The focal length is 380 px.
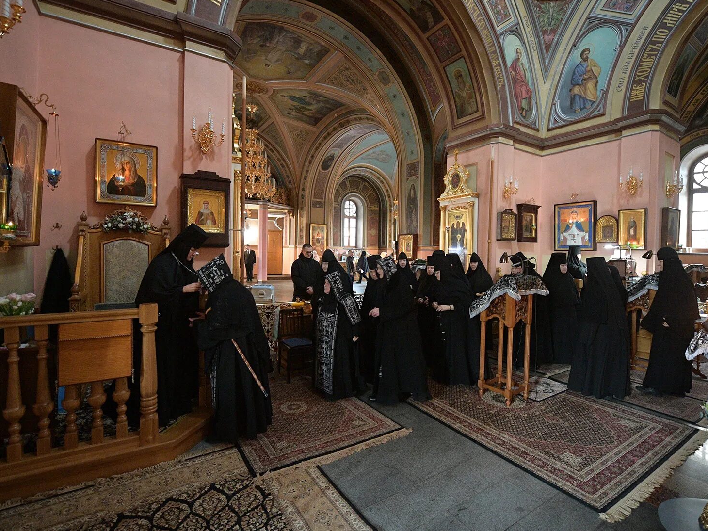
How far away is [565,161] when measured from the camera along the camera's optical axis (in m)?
11.3

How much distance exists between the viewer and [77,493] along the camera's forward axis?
10.4 ft

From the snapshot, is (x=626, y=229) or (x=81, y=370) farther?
(x=626, y=229)

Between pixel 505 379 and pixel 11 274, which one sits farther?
pixel 505 379

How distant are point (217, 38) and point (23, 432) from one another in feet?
19.0

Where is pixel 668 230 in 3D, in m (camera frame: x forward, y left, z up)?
(9.70, -8.30, 0.93)

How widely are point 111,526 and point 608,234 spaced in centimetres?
1204

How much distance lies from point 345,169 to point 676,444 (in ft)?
73.1

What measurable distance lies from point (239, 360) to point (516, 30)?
11510mm

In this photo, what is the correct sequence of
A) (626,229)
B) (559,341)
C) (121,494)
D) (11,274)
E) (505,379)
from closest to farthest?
1. (121,494)
2. (11,274)
3. (505,379)
4. (559,341)
5. (626,229)

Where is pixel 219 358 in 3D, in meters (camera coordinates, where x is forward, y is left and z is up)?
(3.83, 1.34, -0.92)

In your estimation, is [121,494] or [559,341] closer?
[121,494]

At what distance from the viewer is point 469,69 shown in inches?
408

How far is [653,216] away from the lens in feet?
31.4

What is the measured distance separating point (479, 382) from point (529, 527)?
2615 mm

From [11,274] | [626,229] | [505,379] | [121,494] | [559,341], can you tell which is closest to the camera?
[121,494]

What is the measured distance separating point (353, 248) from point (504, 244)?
819 inches

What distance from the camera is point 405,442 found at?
399cm

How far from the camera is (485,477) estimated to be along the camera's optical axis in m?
3.36

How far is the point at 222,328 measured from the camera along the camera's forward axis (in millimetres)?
3778

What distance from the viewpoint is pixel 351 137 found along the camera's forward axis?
2078 centimetres

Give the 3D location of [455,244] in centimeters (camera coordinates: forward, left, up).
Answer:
(1135, -309, 66)

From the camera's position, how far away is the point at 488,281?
7.74 meters
